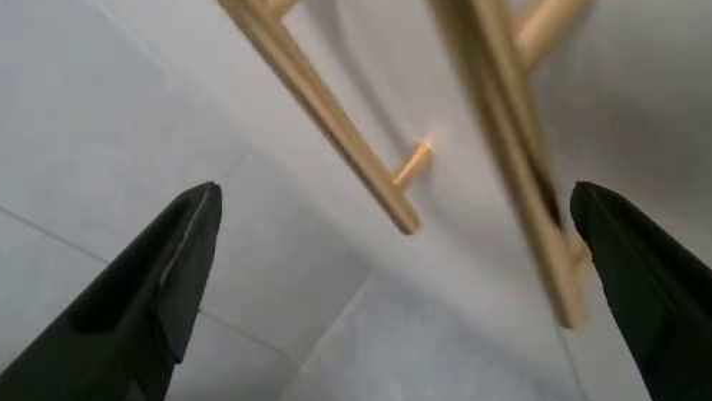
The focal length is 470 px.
Roughly how much farther back than pixel (121, 224) is pixel (277, 318) (centimeters)? Return JSON.
Answer: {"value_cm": 22.4}
Roughly how much farther back than pixel (145, 156) is pixel (255, 281) (centimeters)? Return JSON.
Answer: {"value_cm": 17.5}
Roughly how much farther back than pixel (241, 239) is pixel (398, 327) (centimeters)? Return JSON.
Answer: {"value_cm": 15.3}
How far from the camera would you say pixel (327, 292) is (centimeters)? Return JSON.
Answer: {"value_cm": 83.5}
What is the distance between pixel (398, 327) and pixel (241, 239), measured point to point (centimeters)? Return JSON.
Answer: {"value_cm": 33.2}
